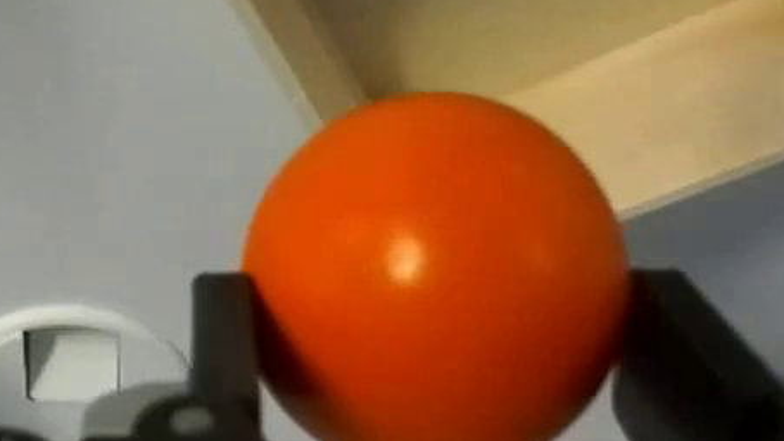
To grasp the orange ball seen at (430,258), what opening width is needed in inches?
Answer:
1.9
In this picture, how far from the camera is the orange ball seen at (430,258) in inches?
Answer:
5.9
